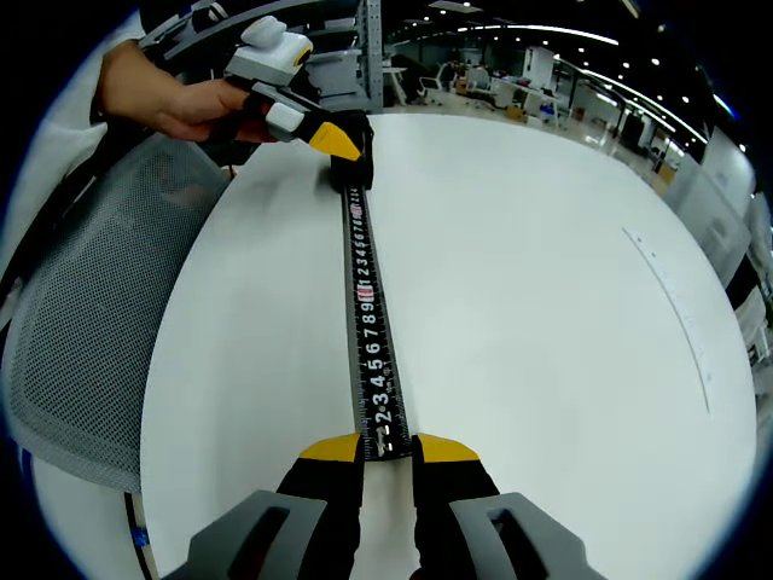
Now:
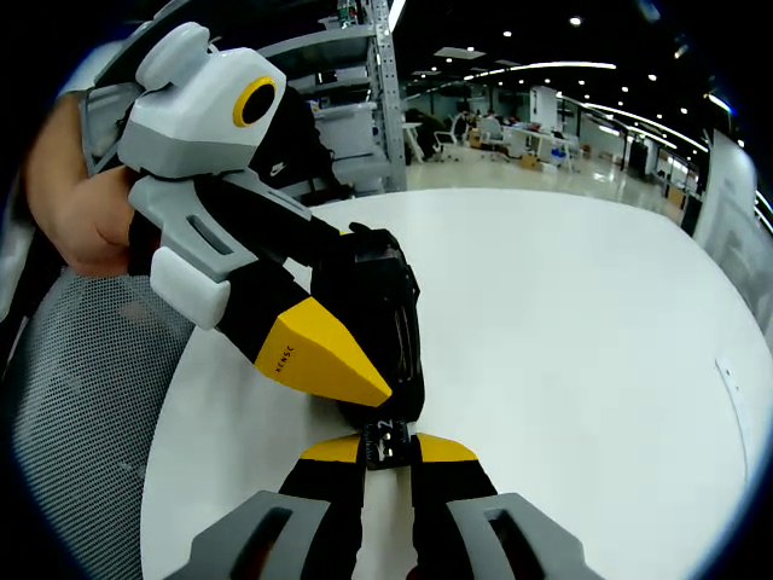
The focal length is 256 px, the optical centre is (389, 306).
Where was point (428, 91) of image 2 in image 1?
[418, 38]
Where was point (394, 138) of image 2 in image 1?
[374, 78]
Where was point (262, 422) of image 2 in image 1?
[286, 203]
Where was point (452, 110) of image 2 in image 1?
[441, 58]
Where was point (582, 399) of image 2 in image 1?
[476, 196]
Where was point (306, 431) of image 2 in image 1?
[313, 201]
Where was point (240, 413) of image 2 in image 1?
[271, 204]
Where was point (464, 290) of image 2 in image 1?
[409, 156]
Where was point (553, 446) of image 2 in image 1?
[453, 207]
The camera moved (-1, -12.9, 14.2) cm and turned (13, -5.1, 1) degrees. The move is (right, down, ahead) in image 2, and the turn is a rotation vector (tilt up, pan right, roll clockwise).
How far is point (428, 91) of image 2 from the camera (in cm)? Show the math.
Match in image 1: (418, 38)
Lens distortion: too large to triangulate
Estimated depth ≈ 398.1 cm
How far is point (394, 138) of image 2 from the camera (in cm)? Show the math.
Match in image 1: (374, 78)
Lens distortion: too large to triangulate
Estimated depth ≈ 77.1 cm
